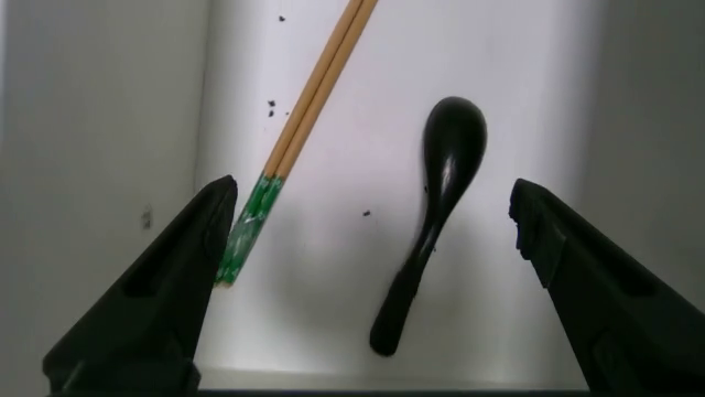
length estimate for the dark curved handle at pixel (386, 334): 56 mm
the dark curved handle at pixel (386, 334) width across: 16 mm
